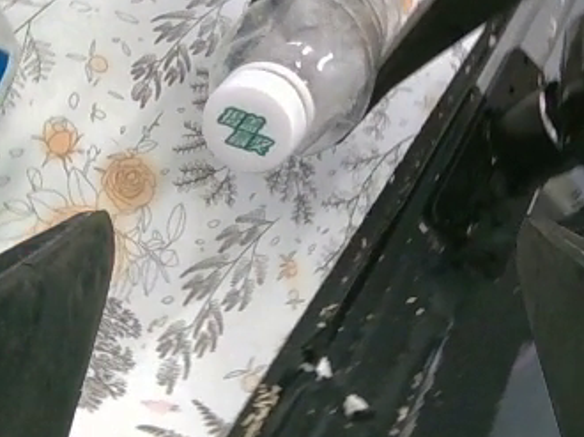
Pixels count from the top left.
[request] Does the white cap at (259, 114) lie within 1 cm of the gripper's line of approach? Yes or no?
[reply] no
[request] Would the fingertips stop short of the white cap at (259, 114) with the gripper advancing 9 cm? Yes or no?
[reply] no
